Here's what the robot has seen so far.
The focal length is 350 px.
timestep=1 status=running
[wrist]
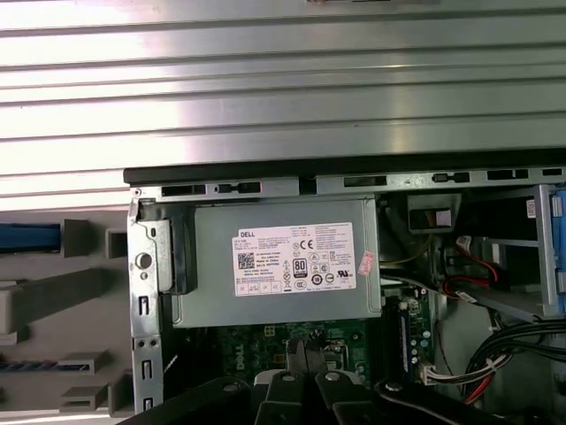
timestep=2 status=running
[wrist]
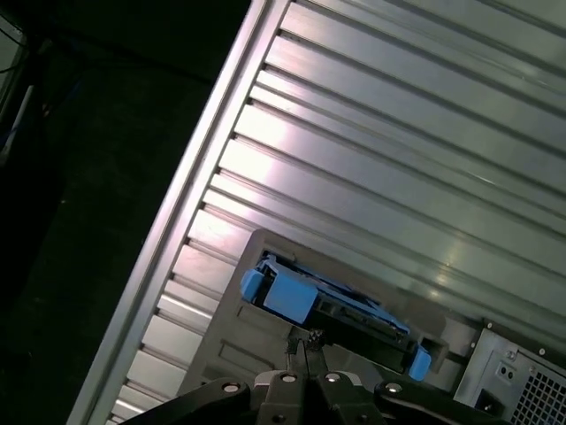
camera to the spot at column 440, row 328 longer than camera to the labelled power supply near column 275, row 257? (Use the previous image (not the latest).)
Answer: Yes.
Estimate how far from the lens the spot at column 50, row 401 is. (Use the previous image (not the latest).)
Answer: From where the picture was taken, the spot at column 50, row 401 is about 361 mm away.
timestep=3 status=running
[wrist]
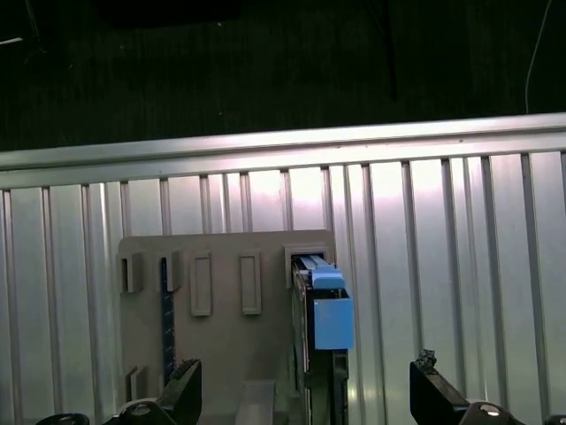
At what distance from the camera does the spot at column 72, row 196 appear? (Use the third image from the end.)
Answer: In camera coordinates, the spot at column 72, row 196 has a depth of 378 mm.
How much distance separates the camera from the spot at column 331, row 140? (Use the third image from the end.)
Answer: Measured from the camera, the spot at column 331, row 140 is 386 mm away.
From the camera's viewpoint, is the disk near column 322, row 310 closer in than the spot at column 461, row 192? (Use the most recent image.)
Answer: Yes.
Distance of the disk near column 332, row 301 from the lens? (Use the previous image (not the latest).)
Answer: The range from the camera to the disk near column 332, row 301 is 208 mm.
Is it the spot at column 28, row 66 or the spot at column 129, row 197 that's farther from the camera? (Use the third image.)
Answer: For the spot at column 28, row 66 versus the spot at column 129, row 197, the deeper object is the spot at column 28, row 66.
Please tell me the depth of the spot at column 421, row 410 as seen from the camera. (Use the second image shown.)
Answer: The distance between the lens and the spot at column 421, row 410 is 99 mm.
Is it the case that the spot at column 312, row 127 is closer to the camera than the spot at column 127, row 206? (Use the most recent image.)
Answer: No.
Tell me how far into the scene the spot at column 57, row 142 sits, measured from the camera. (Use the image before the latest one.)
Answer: Seen from the camera, the spot at column 57, row 142 lies at a depth of 1183 mm.
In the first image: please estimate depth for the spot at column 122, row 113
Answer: The spot at column 122, row 113 lies at roughly 381 mm from the camera.
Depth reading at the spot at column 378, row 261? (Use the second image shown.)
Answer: The spot at column 378, row 261 is at a depth of 363 mm.
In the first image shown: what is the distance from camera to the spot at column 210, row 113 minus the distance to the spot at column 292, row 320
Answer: Taking the spot at column 292, row 320 as the reference, the spot at column 210, row 113 is farther away by 161 mm.
